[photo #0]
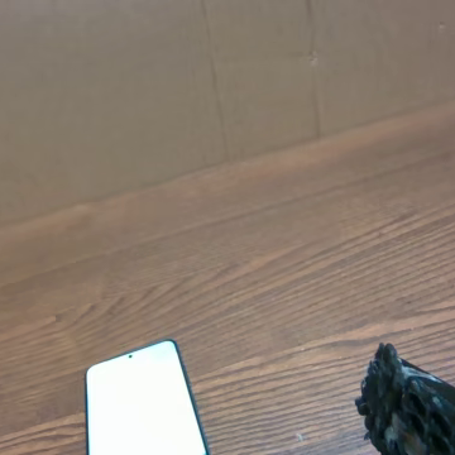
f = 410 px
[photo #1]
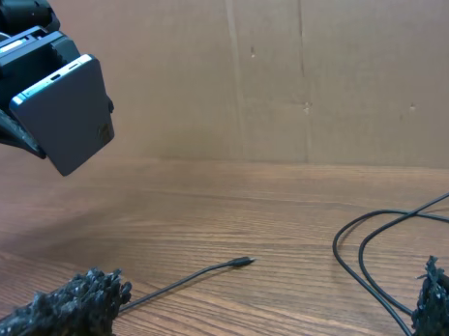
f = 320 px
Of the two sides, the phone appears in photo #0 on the left.
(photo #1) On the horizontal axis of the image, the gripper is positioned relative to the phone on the right.
